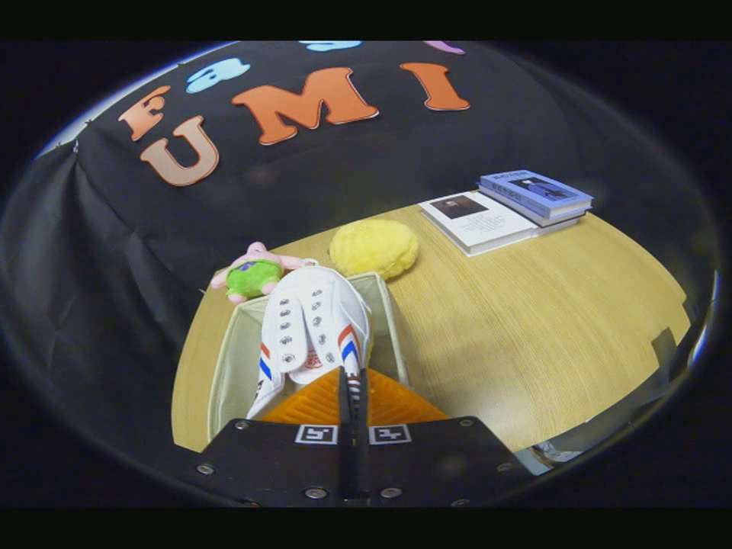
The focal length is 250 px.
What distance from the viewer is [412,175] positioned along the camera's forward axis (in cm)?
74.5

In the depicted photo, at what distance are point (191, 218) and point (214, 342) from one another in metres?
0.579

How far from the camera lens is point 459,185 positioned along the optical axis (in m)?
0.779

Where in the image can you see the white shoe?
[315,325]

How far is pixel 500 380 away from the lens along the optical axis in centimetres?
26.3

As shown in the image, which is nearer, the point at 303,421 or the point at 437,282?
the point at 303,421

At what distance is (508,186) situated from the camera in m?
0.486

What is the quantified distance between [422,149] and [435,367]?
2.336 feet

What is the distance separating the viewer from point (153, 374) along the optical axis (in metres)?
0.628

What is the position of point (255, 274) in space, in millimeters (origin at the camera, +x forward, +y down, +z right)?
(503, -3, -239)

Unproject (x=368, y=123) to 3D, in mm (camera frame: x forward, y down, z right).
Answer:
(615, -513, 14)

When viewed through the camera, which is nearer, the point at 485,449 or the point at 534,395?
the point at 485,449

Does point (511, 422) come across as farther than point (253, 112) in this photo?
No

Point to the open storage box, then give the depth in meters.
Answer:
(231, 358), 0.232 meters

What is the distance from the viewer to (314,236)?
28.74 inches

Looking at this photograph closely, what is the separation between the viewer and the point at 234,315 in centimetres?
27.5

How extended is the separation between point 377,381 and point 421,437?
59 mm

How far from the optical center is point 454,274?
1.439 ft

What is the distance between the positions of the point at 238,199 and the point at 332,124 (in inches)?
16.39
